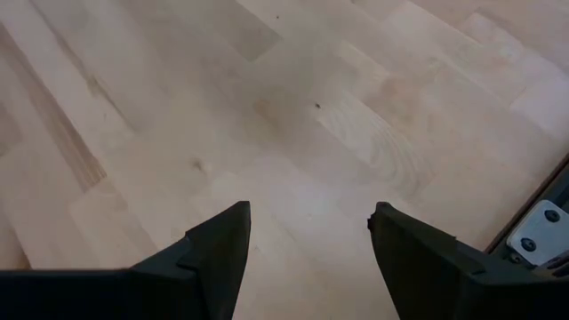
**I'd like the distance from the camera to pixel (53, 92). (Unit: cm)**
Approx. 32.5 cm

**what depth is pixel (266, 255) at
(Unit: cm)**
Approx. 24.3 cm

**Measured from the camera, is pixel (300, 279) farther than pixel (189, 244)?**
Yep

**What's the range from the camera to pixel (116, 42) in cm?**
Approx. 34.5 cm

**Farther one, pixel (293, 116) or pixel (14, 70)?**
Pixel (14, 70)

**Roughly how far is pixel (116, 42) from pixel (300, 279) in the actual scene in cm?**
Approx. 34.3 cm

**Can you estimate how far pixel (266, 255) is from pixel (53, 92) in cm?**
Approx. 30.6 cm

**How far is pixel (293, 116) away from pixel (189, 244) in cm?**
Approx. 23.3 cm

